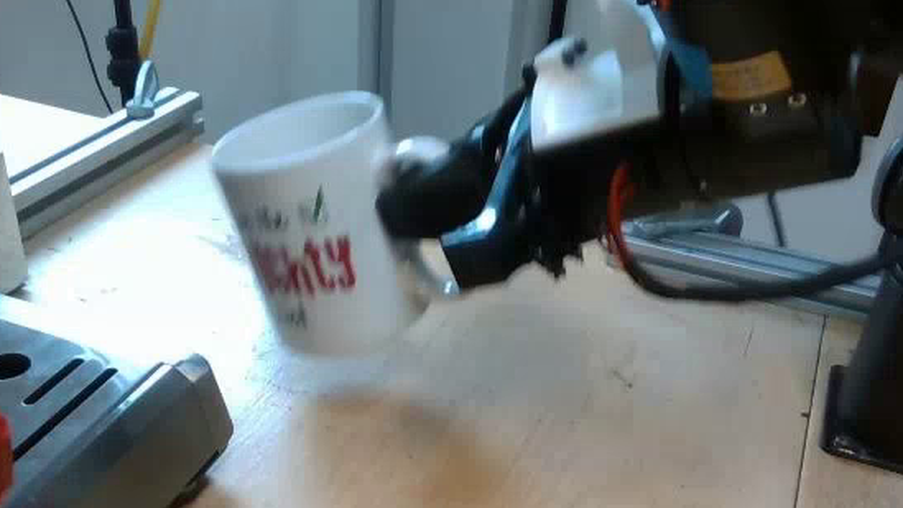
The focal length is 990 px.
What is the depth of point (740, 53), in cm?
30.2
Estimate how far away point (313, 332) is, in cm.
45.8
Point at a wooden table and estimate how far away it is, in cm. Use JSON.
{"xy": [555, 502], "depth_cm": 44.4}
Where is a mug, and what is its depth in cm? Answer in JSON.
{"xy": [316, 230], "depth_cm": 42.2}
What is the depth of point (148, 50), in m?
1.10
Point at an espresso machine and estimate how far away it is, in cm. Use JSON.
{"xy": [61, 395], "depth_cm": 39.0}
